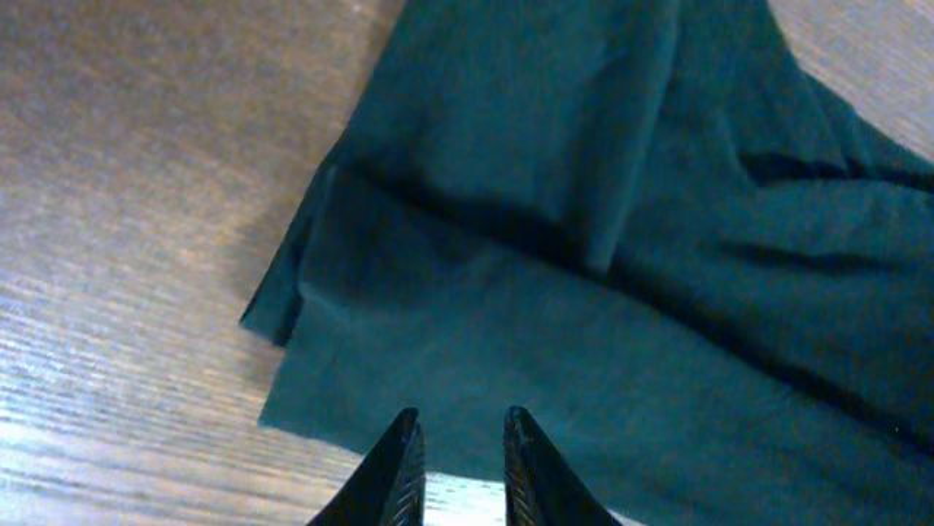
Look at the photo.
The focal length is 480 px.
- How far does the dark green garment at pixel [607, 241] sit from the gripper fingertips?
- 8.5 centimetres
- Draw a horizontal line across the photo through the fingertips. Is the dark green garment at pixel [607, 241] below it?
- no
